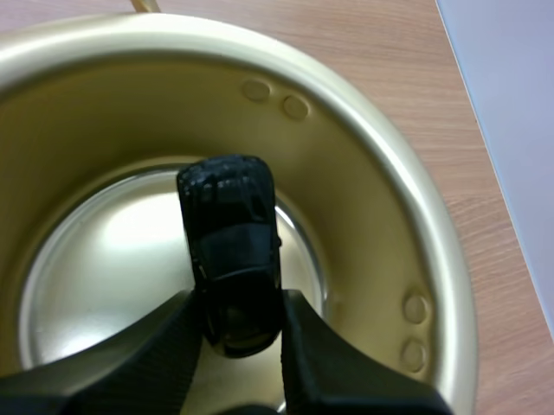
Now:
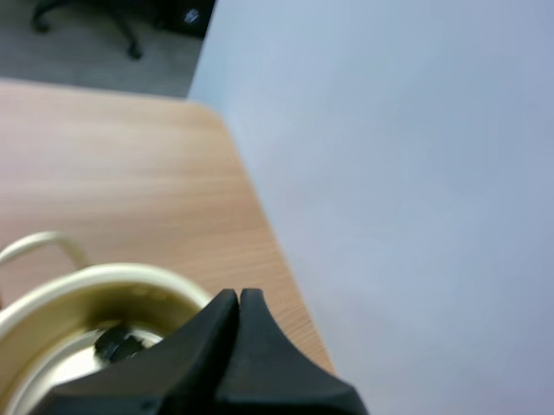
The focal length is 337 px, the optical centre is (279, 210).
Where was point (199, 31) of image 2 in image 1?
out of view
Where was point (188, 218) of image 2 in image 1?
[335, 26]
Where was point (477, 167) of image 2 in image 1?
out of view
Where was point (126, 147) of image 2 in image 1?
out of view
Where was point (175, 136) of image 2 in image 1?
out of view
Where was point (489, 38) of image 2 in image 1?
out of view
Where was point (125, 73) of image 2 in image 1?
out of view
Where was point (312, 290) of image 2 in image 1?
[528, 175]
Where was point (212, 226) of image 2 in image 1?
[371, 46]
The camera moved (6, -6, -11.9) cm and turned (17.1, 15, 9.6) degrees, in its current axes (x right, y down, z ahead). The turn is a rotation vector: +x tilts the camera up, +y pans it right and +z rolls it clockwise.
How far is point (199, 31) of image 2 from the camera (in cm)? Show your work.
In image 1: out of view, so can't triangulate
Depth by eye ≈ 207.8 cm
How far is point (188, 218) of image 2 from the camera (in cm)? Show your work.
In image 1: (335, 26)
Lens distortion: small
Corrected for the turn = (335, 26) rotated by (-17.1, -15, -9.6) degrees = (224, 142)
Disparity in y = 142 - 218 = -76 px
Pixels from centre = 142 - 210 = -68 px
Depth = (focal length × move down - pixels from centre × move ahead) / disparity = (337 × (-6) - (-68) × (-11.9)) / (-76) = (-2022 - 809.2) / (-76) = -2831.2 / (-76) = 37.3 cm
